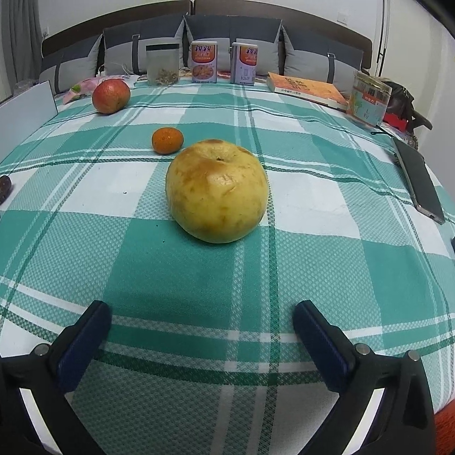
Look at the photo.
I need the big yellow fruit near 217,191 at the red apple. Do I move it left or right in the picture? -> left
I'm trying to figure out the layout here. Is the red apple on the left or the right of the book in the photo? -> left
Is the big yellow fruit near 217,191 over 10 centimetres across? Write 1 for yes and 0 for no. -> 0
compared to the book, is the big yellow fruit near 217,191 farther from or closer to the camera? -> closer
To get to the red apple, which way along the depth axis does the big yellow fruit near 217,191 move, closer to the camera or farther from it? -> farther
